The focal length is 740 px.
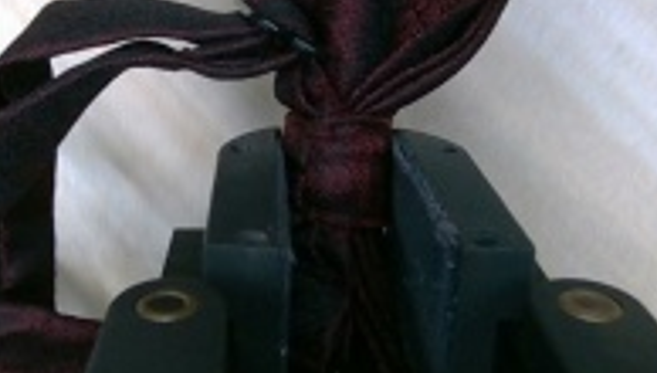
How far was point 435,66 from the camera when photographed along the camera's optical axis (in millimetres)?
95

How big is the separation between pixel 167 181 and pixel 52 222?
0.93 inches

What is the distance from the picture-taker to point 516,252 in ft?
0.250

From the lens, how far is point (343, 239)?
0.095m

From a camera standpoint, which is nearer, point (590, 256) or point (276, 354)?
point (276, 354)

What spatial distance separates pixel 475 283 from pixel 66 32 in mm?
69

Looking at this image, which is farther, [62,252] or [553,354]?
[62,252]

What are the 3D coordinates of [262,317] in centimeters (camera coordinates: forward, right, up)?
(7.8, -0.7, -1.4)

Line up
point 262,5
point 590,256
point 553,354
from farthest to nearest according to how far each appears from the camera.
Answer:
1. point 590,256
2. point 262,5
3. point 553,354

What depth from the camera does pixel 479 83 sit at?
14.3cm

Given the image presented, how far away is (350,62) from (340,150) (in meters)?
0.011

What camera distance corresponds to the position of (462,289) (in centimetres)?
7.7

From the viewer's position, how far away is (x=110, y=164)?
14.5 centimetres

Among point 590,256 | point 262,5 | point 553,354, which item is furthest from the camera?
point 590,256

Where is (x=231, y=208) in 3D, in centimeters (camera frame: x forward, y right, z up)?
(8.4, -1.1, -0.2)

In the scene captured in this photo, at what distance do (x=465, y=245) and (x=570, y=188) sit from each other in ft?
0.246

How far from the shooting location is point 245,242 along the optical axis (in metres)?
0.077

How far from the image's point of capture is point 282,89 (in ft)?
0.323

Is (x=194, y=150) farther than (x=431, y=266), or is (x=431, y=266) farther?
(x=194, y=150)

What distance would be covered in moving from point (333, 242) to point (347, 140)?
13mm

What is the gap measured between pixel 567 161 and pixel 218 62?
77mm

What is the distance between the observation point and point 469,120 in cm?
14.4

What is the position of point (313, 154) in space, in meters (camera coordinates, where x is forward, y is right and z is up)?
(0.096, -0.002, 0.004)
